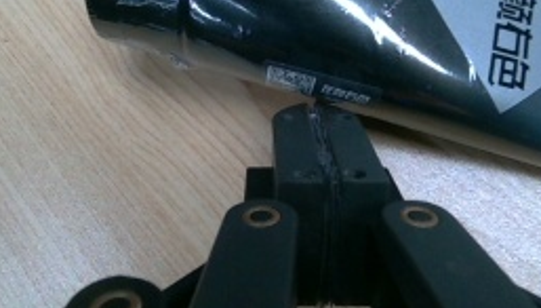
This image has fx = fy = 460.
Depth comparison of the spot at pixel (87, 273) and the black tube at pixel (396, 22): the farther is the spot at pixel (87, 273).
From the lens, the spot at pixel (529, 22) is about 96 millimetres away.
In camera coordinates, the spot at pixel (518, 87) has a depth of 97 millimetres.
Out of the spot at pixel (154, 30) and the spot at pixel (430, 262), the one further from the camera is the spot at pixel (154, 30).
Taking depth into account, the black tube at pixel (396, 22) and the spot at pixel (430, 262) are 55 millimetres apart.
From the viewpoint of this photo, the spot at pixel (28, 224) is 120 millimetres away.
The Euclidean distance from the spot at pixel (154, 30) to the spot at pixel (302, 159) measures 47 millimetres.
